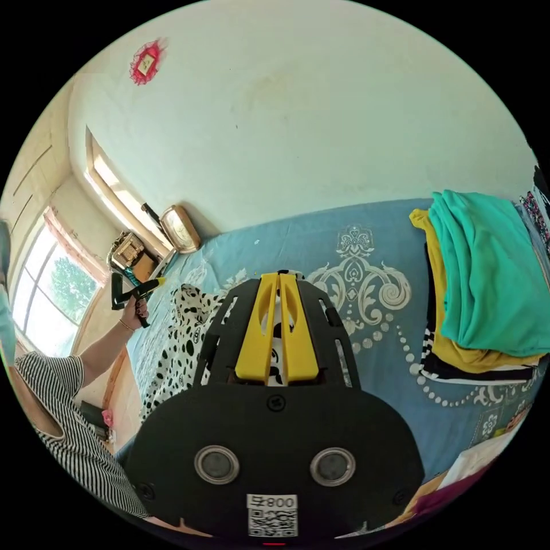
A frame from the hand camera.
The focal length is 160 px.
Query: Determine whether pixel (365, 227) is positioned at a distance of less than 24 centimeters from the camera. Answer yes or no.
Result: no
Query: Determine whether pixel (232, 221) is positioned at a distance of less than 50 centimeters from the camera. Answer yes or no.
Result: no
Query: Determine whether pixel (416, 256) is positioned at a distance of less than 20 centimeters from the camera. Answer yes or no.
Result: no
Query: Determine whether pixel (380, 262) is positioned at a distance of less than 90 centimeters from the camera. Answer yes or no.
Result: yes
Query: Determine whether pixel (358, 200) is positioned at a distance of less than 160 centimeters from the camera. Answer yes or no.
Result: yes
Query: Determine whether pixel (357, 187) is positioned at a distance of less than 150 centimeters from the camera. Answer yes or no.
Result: yes
